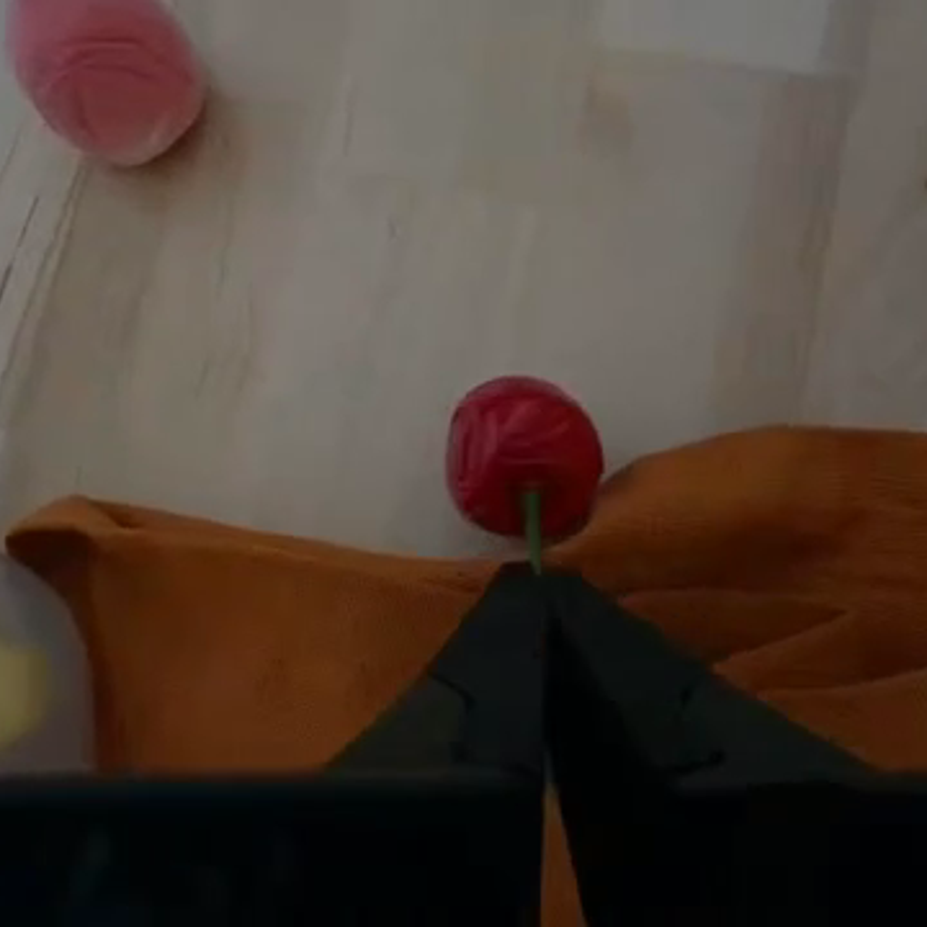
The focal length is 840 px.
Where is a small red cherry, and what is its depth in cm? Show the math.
Pixel: (526, 454)
Edge pixels: (451, 418), (594, 501)
Span in pixels = sqrt((594 - 451)^2 + (501 - 418)^2) = 165 px
Real span ≈ 2.5 cm
Depth = focal length * real span / span in pixels = 840 * 2.5 / 165 = 12.7 cm
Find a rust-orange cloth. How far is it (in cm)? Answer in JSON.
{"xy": [871, 621], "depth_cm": 12.0}
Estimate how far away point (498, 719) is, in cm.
6.6
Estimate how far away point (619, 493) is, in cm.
12.5
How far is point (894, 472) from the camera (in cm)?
12.8
